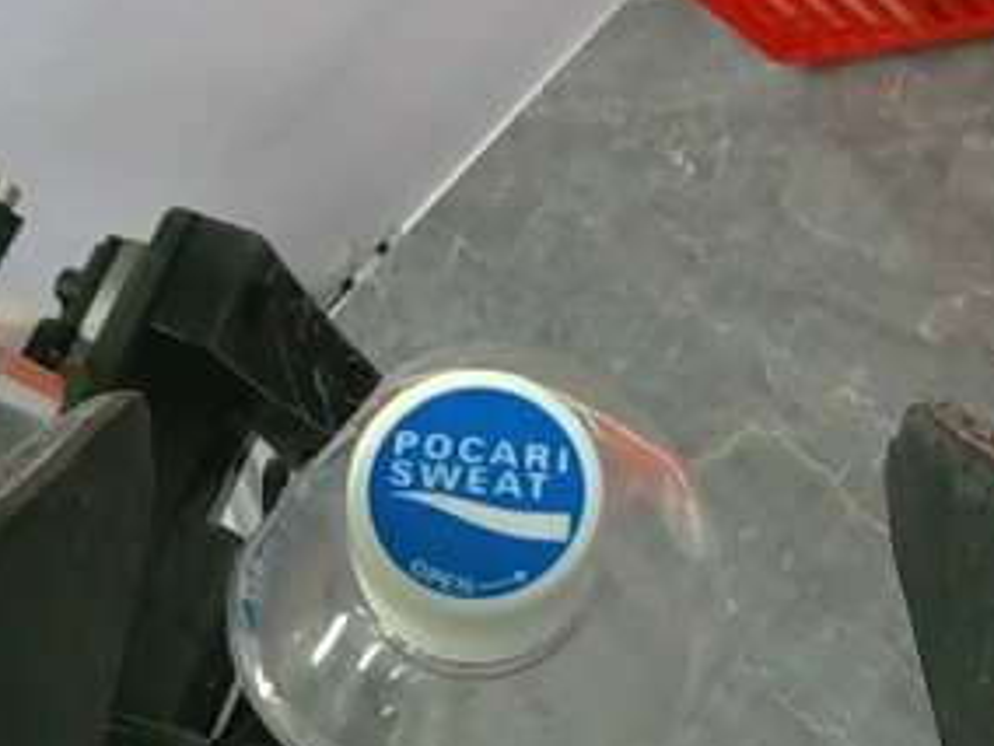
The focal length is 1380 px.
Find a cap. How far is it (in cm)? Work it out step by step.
Position in the image: (477, 488)
Endpoints: (474, 369), (474, 663)
Size in pixels = 663 - 369 = 294 px
Physical size ~ 3.4 cm
Depth = focal length * physical size / size in pixels = 1380 * 3.4 / 294 = 16.0 cm
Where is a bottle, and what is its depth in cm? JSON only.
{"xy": [477, 597], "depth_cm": 15.2}
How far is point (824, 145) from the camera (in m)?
0.58
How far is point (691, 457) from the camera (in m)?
0.54
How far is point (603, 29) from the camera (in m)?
0.73
